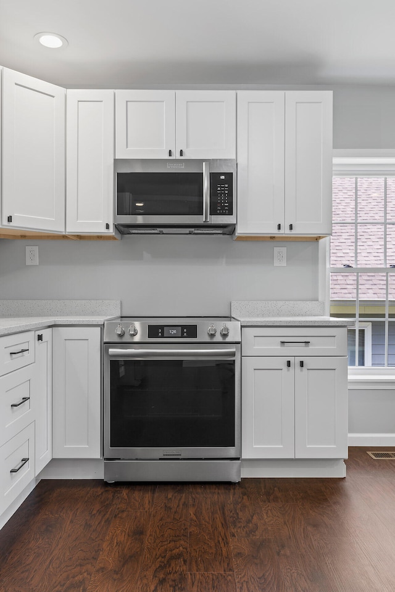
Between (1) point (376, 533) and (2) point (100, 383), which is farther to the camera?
(2) point (100, 383)

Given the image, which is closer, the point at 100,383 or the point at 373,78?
the point at 100,383

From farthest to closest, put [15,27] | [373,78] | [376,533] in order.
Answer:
[373,78]
[15,27]
[376,533]

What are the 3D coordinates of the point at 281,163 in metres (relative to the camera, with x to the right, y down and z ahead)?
(0.53, -0.84, 2.57)

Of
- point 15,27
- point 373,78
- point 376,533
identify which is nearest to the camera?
point 376,533

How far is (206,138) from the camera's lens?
2.56m

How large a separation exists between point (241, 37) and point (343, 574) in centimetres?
269

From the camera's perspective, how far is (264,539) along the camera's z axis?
5.85 ft

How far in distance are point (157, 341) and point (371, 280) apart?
1.76 m

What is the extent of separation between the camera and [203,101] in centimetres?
255

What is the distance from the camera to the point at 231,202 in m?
2.50

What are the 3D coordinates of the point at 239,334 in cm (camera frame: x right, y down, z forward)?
(24, 22, 234)

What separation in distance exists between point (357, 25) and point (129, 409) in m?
2.50

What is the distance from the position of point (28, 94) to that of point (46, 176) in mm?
469

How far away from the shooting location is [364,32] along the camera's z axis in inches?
91.1

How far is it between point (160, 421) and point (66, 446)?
56 centimetres

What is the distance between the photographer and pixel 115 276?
2.90m

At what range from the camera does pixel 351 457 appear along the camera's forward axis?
272cm

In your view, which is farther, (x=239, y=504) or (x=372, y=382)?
(x=372, y=382)

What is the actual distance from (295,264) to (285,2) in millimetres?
1555

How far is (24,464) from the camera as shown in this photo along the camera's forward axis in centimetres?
200

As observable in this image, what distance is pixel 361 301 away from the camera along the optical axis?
3064 millimetres

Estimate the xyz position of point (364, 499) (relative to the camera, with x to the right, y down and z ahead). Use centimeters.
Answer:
(88, 108, 215)
